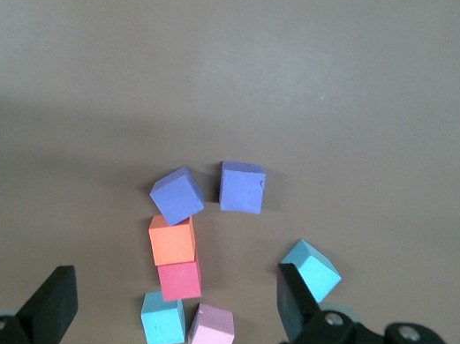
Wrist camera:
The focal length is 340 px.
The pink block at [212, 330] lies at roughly 20.9 inches from the camera.
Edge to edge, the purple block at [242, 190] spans 2.4 inches.
